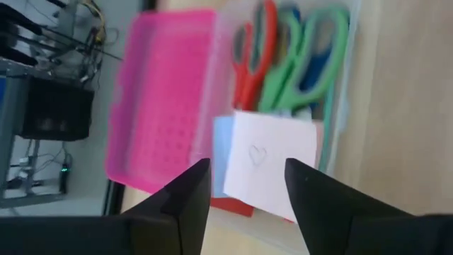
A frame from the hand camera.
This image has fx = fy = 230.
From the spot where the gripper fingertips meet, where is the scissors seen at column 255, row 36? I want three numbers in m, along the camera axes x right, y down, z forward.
[0.015, -0.102, 0.096]
